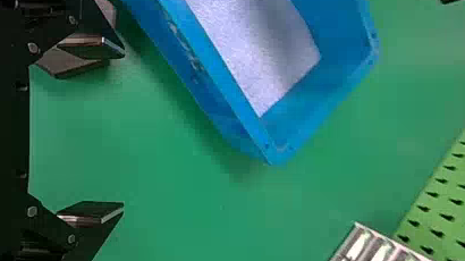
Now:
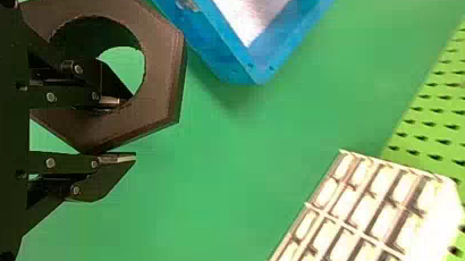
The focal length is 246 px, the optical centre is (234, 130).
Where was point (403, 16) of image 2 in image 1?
[430, 83]
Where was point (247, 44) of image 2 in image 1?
[262, 113]
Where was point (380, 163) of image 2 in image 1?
[401, 250]
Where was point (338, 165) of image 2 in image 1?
[353, 243]
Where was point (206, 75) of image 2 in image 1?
[215, 139]
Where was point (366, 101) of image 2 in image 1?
[387, 170]
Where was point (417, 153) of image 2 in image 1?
[443, 236]
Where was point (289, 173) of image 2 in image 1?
[296, 248]
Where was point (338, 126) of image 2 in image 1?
[354, 197]
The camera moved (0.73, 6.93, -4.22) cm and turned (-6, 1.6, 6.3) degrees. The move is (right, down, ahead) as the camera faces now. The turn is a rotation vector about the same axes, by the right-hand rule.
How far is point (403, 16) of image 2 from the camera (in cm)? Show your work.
In image 1: (430, 83)
Lens distortion: small
Without the rotation = (430, 83) rotated by (6, -1.6, -6.3) degrees = (417, 36)
Shift in y = 36 − 16 = 20 px
Pixels from centre = 36 − 130 = -94 px
Depth = (focal length × move down − pixels from centre × move ahead) ÷ shift = (246 × 6.93 − (-94) × (-4.22)) ÷ 20 = (1704.78 − 396.68) ÷ 20 = 1308.1 ÷ 20 = 65.4 cm
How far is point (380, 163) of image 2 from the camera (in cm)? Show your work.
In image 1: (401, 250)
Lens distortion: small
Without the rotation = (401, 250) rotated by (6, -1.6, -6.3) degrees = (395, 201)
Shift in y = 201 − 163 = 38 px
Pixels from centre = 201 − 130 = 71 px
Depth = (focal length × move down − pixels from centre × move ahead) ÷ shift = (246 × 6.93 − 71 × (-4.22)) ÷ 38 = (1704.78 − (-299.62)) ÷ 38 = 2004.4 ÷ 38 = 52.7 cm
